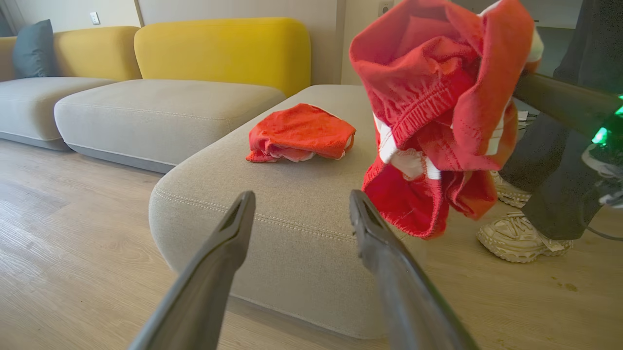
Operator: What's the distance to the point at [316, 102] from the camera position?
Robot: 0.908m
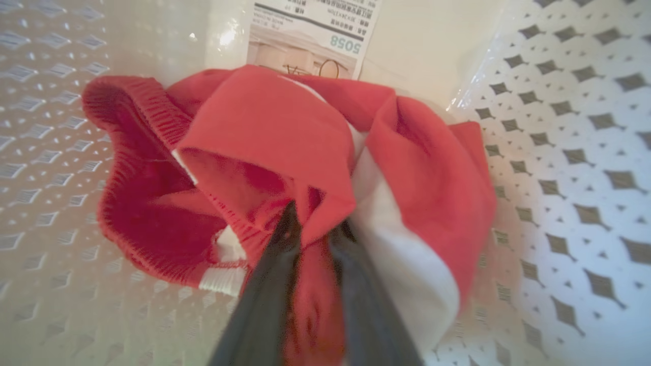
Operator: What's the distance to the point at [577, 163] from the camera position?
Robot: 0.081m
